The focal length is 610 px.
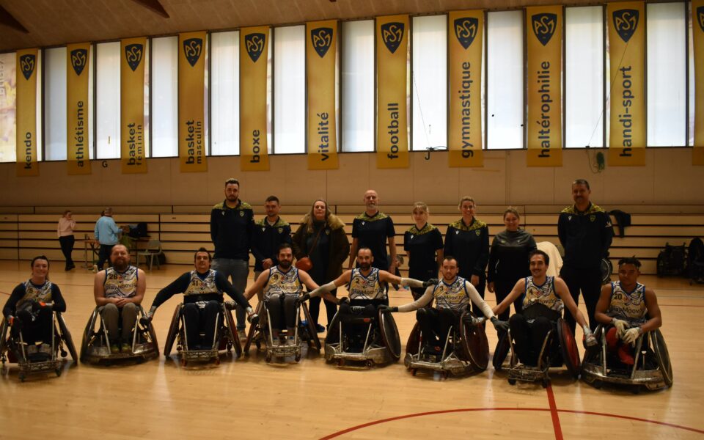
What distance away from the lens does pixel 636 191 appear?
41.2 ft

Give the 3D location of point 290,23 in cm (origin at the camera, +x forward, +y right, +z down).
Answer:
(1407, -144, -457)

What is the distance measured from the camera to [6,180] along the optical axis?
16.6 m

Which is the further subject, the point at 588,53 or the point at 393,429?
the point at 588,53

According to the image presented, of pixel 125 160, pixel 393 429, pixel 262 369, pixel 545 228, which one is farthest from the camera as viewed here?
pixel 125 160

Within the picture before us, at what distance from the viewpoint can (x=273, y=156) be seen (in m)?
14.4

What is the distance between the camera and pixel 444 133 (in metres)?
13.5

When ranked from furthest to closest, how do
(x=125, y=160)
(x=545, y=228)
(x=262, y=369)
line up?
(x=125, y=160)
(x=545, y=228)
(x=262, y=369)

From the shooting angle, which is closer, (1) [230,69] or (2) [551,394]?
(2) [551,394]

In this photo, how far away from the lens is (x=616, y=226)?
12.4 m

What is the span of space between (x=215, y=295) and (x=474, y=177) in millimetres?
8587

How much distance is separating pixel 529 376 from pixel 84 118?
13863mm

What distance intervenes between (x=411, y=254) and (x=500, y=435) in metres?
2.68

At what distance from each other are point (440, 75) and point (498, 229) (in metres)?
3.66

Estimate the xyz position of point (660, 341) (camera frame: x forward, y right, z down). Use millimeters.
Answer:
(4730, 2407, 947)

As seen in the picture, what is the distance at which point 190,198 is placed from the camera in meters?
15.0

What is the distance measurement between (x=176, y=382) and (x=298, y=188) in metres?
9.51

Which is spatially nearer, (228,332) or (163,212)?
(228,332)

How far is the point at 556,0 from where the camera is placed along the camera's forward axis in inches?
499

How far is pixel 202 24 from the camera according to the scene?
14484 mm

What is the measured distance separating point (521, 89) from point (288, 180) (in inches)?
221

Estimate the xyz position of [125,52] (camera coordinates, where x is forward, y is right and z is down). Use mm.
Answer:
(14945, -5596, -4132)

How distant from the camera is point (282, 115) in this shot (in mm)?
14312
